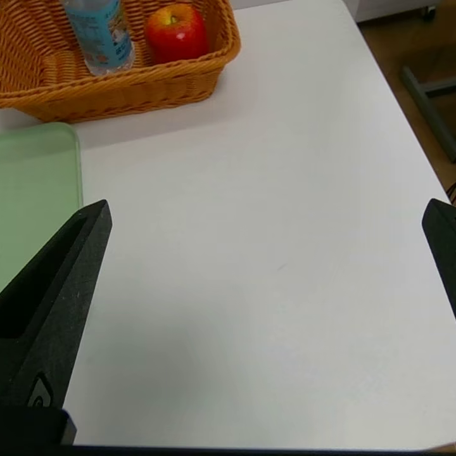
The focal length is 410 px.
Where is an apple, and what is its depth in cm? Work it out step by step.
Location: (174, 24)
Edges: (146, 36), (205, 28)
Apparent size = sqrt((205 - 146)^2 + (36 - 28)^2) = 60 px
Actual size ≈ 7.3 cm
Distance = focal length * actual size / apparent size = 410 * 7.3 / 60 = 49.9 cm
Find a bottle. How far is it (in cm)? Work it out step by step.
Location: (101, 42)
Edges: (77, 39), (126, 25)
Apparent size = sqrt((126 - 77)^2 + (39 - 25)^2) = 51 px
Actual size ≈ 6.1 cm
Distance = focal length * actual size / apparent size = 410 * 6.1 / 51 = 49.0 cm
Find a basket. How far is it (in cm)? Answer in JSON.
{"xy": [37, 42], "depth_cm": 56.6}
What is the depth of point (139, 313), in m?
0.409
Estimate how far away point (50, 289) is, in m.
0.089
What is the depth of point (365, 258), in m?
0.429
